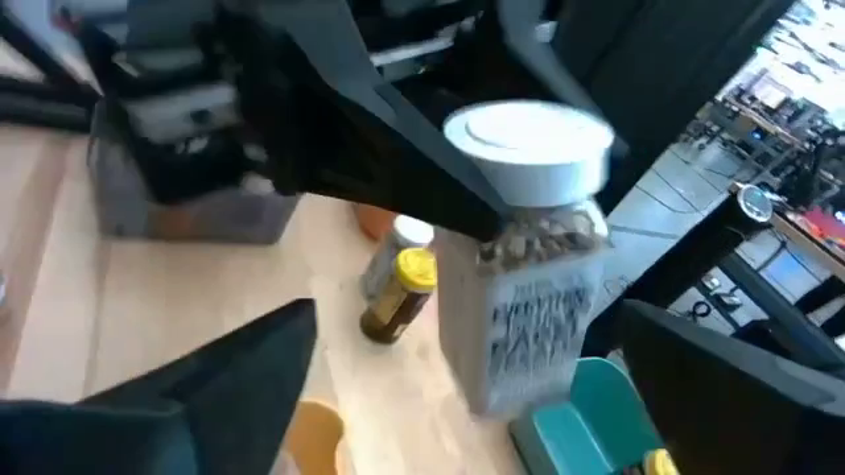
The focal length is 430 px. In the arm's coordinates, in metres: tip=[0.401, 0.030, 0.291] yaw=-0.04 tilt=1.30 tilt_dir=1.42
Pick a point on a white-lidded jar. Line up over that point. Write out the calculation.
White-lidded jar: pixel (412, 231)
Going straight down, the gripper lands: below the picture
Offset right in the picture ≈ 0.044 m
Offset up in the picture ≈ 0.292 m
Picture right, in the arm's axes = (cos(yaw), sin(yaw)) = (cos(-0.04), sin(-0.04)) = (0.999, -0.040)
Picture up, in the arm's axes = (-sin(yaw), cos(yaw)) = (0.040, 0.999)
Move = offset right × picture right + offset up × picture up = 0.044 × (0.999, -0.040) + 0.292 × (0.040, 0.999) = (0.056, 0.290) m
New position = tip + move = (0.401, 0.030) + (0.056, 0.290) = (0.457, 0.320) m
Length of the move = √(0.056² + 0.290²) = 0.295 m
Lined up before the move (within 0.02 m)? 0.295 ≥ 0.02, so no
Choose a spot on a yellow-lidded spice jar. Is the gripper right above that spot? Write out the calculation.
Yellow-lidded spice jar: pixel (409, 288)
Going straight down, the gripper lands: below the picture
Offset right in the picture ≈ 0.049 m
Offset up in the picture ≈ 0.222 m
Picture right, in the arm's axes = (cos(yaw), sin(yaw)) = (cos(-0.04), sin(-0.04)) = (0.999, -0.040)
Picture up, in the arm's axes = (-sin(yaw), cos(yaw)) = (0.040, 0.999)
Move = offset right × picture right + offset up × picture up = 0.049 × (0.999, -0.040) + 0.222 × (0.040, 0.999) = (0.058, 0.220) m
New position = tip + move = (0.401, 0.030) + (0.058, 0.220) = (0.459, 0.250) m
Length of the move = √(0.058² + 0.220²) = 0.228 m
Lined up (within 0.02 m)? 0.228 ≥ 0.02, so no
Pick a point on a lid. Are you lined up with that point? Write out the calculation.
Lid: pixel (415, 259)
Going straight down, the gripper lands: below the picture
Offset right in the picture ≈ 0.048 m
Offset up in the picture ≈ 0.248 m
Picture right, in the arm's axes = (cos(yaw), sin(yaw)) = (cos(-0.04), sin(-0.04)) = (0.999, -0.040)
Picture up, in the arm's axes = (-sin(yaw), cos(yaw)) = (0.040, 0.999)
Move = offset right × picture right + offset up × picture up = 0.048 × (0.999, -0.040) + 0.248 × (0.040, 0.999) = (0.058, 0.246) m
New position = tip + move = (0.401, 0.030) + (0.058, 0.246) = (0.459, 0.276) m
Length of the move = √(0.058² + 0.246²) = 0.253 m
Lined up (within 0.02 m)? 0.253 ≥ 0.02, so no
